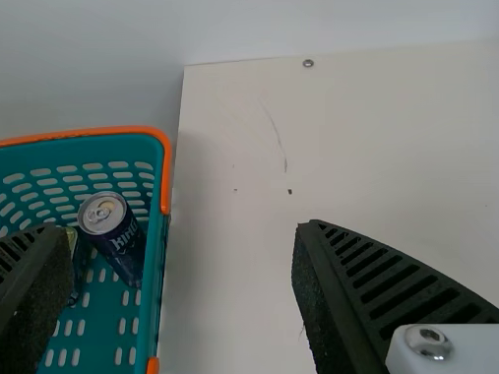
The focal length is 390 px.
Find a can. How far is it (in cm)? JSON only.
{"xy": [107, 222], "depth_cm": 40.4}
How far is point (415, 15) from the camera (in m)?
0.470
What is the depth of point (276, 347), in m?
0.326
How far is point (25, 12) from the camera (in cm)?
48.7
